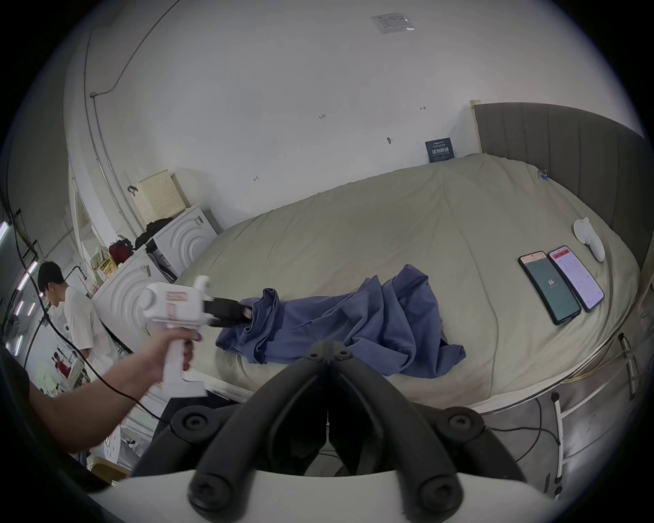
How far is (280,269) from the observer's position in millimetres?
580

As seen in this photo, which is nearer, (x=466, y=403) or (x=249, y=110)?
(x=466, y=403)

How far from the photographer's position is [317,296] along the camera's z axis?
0.386 metres

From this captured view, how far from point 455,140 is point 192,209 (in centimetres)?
204.8

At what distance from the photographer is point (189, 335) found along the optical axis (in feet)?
0.848

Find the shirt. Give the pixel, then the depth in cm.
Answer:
(354, 317), 27.3 cm

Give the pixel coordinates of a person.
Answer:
(78, 317)

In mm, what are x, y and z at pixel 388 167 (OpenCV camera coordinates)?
(396, -609, 1110)

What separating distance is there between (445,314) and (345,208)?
0.609 m

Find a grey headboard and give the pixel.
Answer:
[567, 160]

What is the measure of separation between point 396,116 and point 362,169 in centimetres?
41.3

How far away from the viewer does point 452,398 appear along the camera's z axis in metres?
0.174

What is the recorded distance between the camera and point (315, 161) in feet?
3.869

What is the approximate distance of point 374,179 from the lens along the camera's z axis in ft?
3.323

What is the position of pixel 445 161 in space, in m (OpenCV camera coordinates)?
(0.688, -0.582, 0.889)

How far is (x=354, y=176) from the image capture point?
119.5 cm

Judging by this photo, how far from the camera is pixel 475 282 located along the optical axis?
28.3 cm

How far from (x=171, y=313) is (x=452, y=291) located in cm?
47.8

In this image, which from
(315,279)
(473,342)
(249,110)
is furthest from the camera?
(249,110)

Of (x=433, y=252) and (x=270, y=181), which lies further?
(x=270, y=181)
